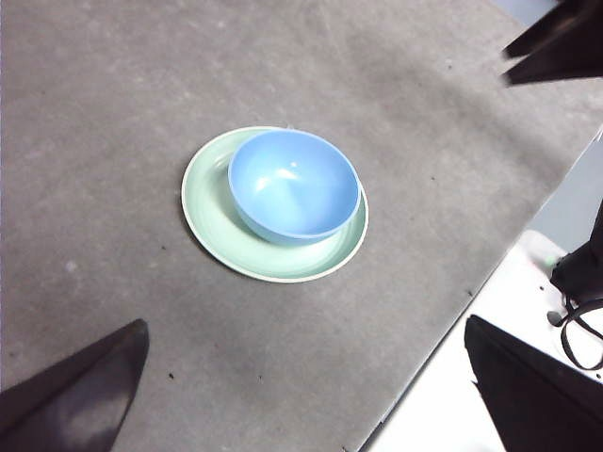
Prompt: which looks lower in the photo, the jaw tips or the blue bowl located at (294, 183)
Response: the jaw tips

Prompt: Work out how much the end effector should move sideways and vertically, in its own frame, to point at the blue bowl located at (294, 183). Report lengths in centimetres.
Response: 1.7 left, then 5.3 down

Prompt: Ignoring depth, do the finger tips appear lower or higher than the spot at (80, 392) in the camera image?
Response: higher

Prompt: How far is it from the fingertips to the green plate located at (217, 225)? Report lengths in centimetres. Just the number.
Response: 32.6

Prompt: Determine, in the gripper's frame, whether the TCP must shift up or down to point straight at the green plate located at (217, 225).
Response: down

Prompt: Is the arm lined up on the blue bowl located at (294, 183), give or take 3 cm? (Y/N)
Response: N

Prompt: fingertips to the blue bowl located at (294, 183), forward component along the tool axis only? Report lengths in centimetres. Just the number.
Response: 36.7

